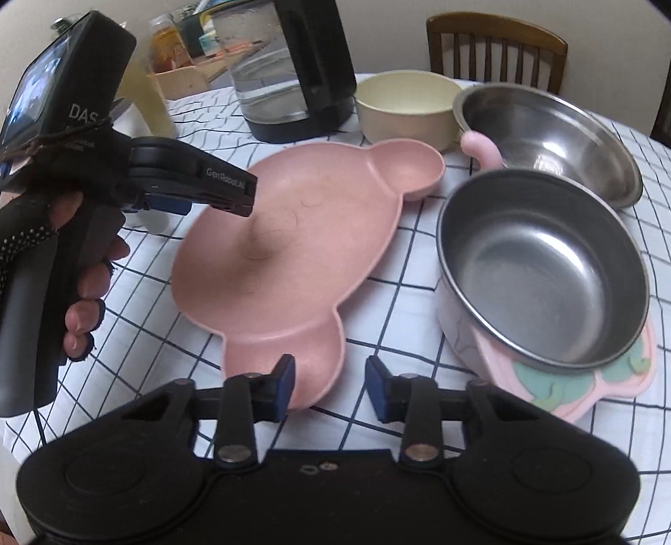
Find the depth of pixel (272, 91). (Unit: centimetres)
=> Roughly 29.8 centimetres.
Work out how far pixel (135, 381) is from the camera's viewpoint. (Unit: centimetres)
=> That's 20.4 centimetres.
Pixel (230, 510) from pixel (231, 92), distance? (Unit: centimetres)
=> Somewhere around 62.0 centimetres.
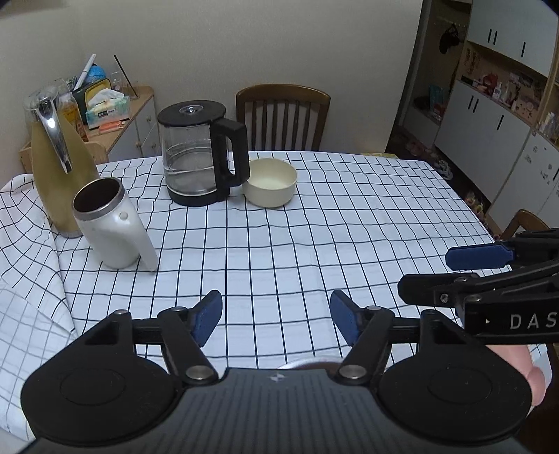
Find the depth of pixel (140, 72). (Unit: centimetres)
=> Roughly 90.1 centimetres.
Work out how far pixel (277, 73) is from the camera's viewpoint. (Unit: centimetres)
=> That's 104.9 centimetres.
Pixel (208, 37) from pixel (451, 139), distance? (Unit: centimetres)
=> Somewhere around 238.2 centimetres.
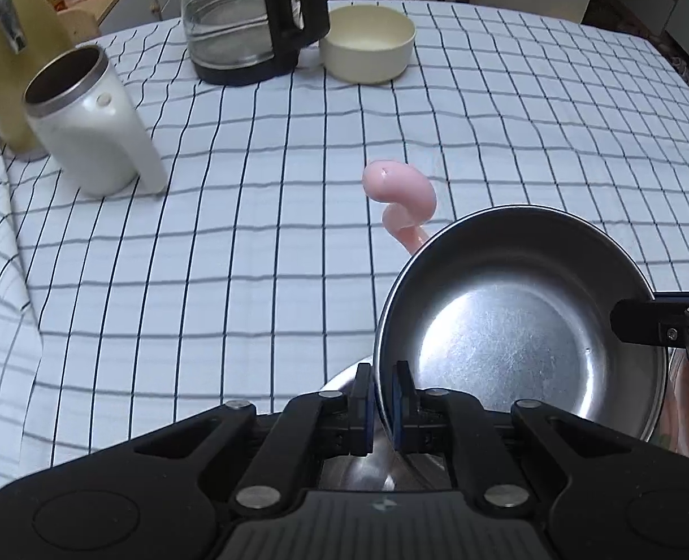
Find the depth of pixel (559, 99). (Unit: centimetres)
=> Roughly 44.1 centimetres.
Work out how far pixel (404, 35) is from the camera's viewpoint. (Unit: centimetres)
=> That's 43.1 centimetres.
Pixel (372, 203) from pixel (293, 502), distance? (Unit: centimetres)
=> Somewhere around 32.1 centimetres.
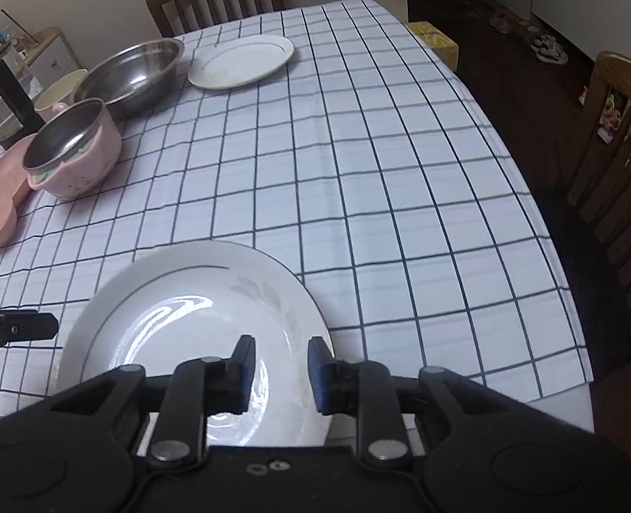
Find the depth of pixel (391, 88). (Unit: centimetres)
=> Roughly 39.3 centimetres.
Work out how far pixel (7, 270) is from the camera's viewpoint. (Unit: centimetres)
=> That's 32.7 centimetres.
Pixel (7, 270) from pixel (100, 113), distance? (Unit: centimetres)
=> Somewhere around 22.1 centimetres.
